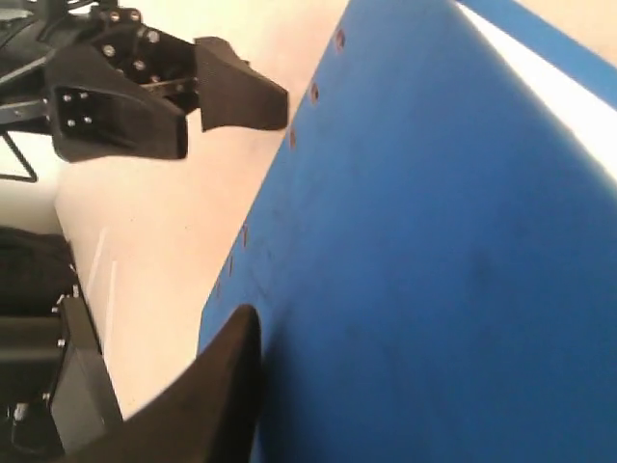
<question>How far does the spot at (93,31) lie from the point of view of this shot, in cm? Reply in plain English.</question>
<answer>From where the picture was taken, the spot at (93,31) is about 26.2 cm away.</answer>
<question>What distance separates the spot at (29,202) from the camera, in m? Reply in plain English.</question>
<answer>Seen from the camera, the spot at (29,202) lies at a depth of 0.863 m.</answer>
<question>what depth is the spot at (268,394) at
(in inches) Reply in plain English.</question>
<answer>Measured from the camera, the spot at (268,394) is 3.1 in away.</answer>
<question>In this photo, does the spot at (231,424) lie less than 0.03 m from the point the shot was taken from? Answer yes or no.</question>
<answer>No</answer>
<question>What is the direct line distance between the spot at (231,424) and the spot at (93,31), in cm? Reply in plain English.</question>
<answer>In the real scene, the spot at (231,424) and the spot at (93,31) are separated by 25.6 cm, point to point.</answer>
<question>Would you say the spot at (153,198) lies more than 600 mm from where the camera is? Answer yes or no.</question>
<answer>No</answer>
